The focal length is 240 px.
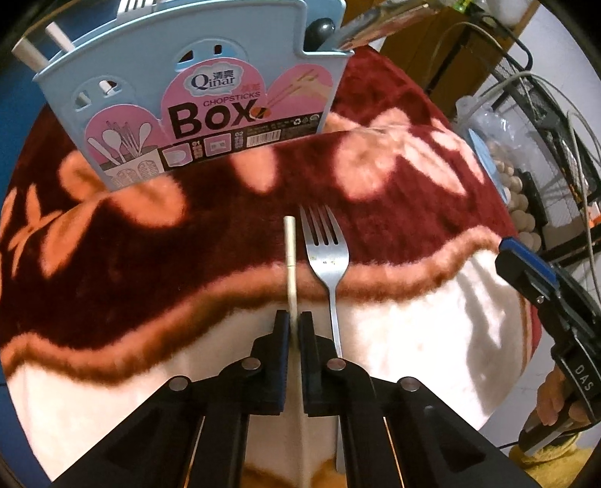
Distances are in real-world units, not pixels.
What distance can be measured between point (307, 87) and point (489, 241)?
8.12 inches

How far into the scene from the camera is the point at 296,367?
0.372ft

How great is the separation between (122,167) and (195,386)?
14.1 cm

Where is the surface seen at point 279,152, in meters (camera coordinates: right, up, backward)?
(-0.015, 0.067, -0.161)

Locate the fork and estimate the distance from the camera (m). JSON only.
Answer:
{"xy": [327, 255], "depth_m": 0.129}

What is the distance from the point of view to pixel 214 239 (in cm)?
12.9

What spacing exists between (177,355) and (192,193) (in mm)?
99

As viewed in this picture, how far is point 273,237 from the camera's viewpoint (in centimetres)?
13.6

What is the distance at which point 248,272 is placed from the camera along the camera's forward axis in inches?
4.96

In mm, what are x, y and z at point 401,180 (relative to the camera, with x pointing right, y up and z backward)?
(81, 52, -173)

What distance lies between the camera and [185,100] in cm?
10.0

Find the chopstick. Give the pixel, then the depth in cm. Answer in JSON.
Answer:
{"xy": [290, 255], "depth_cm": 13.1}

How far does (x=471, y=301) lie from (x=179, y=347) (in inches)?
8.11

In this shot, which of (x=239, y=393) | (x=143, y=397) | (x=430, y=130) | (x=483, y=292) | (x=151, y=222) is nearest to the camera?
(x=239, y=393)

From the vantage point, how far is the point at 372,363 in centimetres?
12.0

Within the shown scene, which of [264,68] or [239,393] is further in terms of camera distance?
[264,68]

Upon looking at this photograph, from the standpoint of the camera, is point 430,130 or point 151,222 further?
point 430,130

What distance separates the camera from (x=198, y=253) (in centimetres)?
12.5

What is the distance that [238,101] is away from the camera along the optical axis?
11.7 centimetres
